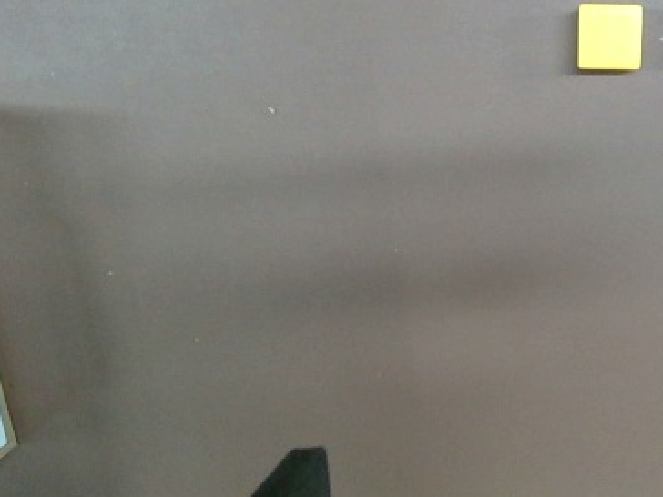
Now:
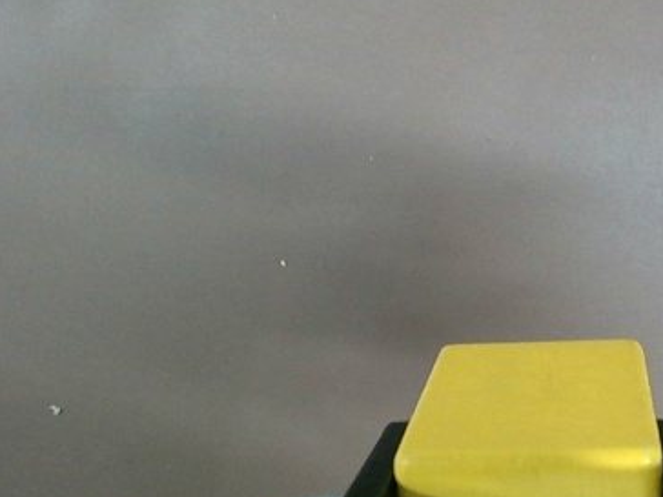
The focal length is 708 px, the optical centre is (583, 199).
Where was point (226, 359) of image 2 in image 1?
[367, 40]
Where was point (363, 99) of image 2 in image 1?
out of view
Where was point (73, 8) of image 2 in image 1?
out of view
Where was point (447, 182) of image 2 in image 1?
out of view
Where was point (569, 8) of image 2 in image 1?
out of view
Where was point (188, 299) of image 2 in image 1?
[329, 11]
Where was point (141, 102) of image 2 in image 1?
out of view
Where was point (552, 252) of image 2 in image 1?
out of view
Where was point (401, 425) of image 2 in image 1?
on the gripper
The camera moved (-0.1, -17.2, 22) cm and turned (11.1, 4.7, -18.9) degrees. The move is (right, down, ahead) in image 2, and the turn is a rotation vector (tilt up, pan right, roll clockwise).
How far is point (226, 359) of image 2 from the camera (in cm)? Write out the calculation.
Same point in image 1: (367, 40)
Lens distortion: small
With the camera's turn undone = (367, 40) rotated by (-11.1, -4.7, 18.9) degrees = (352, 105)
Parallax in y = 105 - 359 = -254 px
Pixels from centre = 105 - 199 = -94 px
Depth = (focal length · move down - pixels from centre · move ahead) / parallax = (708 · (-17.2) - (-94) · 22) / (-254) = (-12177.6 - (-2068)) / (-254) = -10109.6 / (-254) = 39.8 cm
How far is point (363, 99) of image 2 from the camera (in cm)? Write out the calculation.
Same point in image 1: out of view, so can't triangulate
Depth by eye ≈ 39.2 cm
